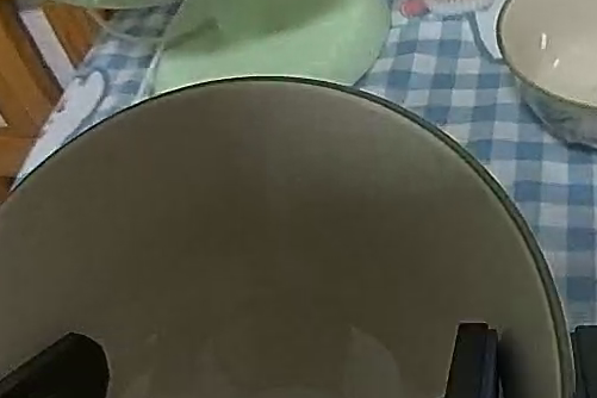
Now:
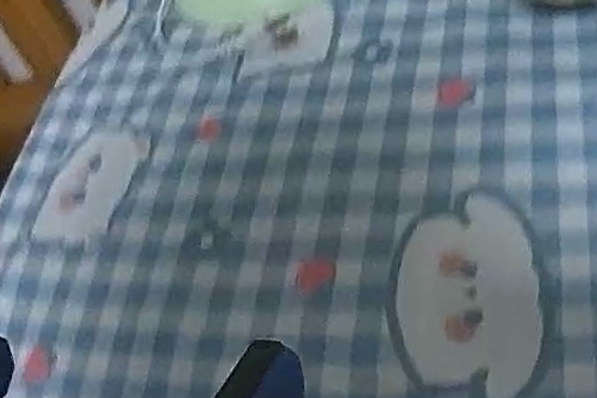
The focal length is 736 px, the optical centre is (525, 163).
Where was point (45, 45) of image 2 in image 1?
[20, 98]
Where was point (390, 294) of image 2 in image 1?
out of view
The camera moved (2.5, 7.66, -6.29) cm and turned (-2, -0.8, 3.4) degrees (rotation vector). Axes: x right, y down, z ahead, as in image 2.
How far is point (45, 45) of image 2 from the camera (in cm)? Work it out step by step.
Same point in image 1: (20, 98)
Lens distortion: too large to triangulate
Estimated depth ~ 71.7 cm
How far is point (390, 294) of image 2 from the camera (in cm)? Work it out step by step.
Same point in image 1: out of view, so can't triangulate
Estimated depth ~ 35.7 cm
